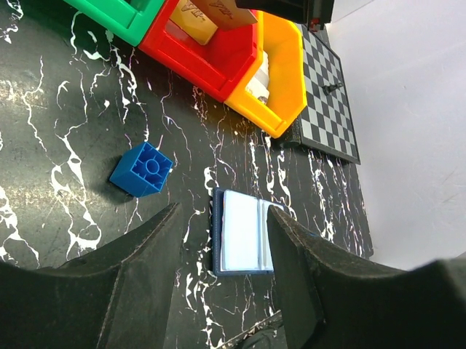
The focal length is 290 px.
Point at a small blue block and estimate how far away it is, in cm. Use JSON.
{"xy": [143, 169], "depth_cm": 23.9}
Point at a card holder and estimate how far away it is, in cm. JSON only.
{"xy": [244, 233], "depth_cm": 36.2}
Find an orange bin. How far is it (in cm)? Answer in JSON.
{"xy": [280, 81], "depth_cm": 45.5}
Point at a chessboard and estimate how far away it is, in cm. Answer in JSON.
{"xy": [328, 102], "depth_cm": 65.9}
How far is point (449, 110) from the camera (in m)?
0.664
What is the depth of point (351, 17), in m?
0.858
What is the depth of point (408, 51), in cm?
73.5
